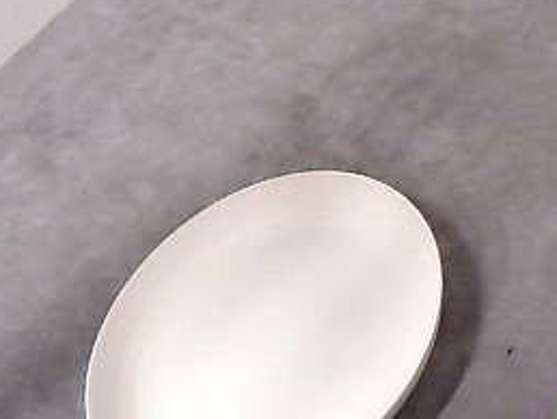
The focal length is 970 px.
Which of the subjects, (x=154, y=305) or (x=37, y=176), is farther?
(x=37, y=176)

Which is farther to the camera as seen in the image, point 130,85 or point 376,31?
point 130,85

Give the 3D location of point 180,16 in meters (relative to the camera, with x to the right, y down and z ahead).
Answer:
(-0.071, -0.144, 0.767)

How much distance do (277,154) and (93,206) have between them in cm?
13.3

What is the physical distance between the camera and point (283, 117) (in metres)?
0.64

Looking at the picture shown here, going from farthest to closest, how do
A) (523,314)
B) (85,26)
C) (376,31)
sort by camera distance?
(85,26) > (376,31) > (523,314)

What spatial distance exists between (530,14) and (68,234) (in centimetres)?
32.6

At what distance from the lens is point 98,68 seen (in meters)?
0.78

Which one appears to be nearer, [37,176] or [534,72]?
[534,72]

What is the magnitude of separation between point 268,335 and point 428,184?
121 mm

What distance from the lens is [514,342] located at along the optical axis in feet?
1.47

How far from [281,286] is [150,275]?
0.08 metres

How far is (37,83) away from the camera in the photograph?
0.80m

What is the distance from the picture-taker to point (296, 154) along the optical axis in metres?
0.61

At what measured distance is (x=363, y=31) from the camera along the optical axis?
0.65 meters

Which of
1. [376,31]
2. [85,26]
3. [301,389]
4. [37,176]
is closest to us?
[301,389]

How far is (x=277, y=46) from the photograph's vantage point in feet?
2.25

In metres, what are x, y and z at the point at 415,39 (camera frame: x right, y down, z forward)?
(0.087, -0.108, 0.622)

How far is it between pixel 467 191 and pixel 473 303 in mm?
75

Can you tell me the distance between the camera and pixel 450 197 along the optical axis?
0.53 m

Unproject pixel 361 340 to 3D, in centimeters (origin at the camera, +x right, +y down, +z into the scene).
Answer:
(4.1, 6.5, 48.4)

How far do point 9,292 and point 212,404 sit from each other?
0.20 metres

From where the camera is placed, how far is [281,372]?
0.50 metres
